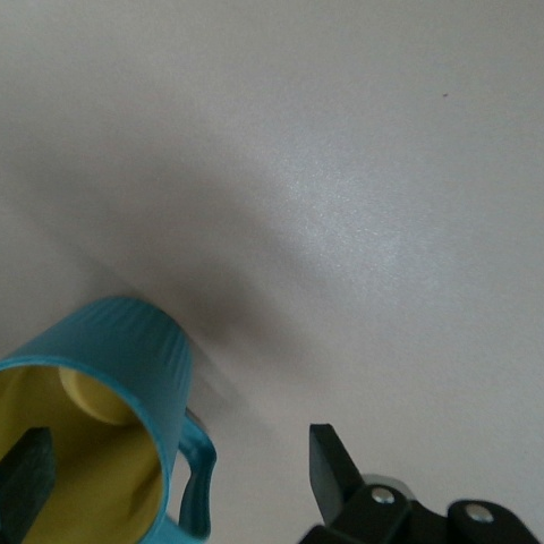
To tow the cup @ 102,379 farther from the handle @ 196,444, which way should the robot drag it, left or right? left
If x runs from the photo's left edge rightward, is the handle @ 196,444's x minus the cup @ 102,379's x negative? no
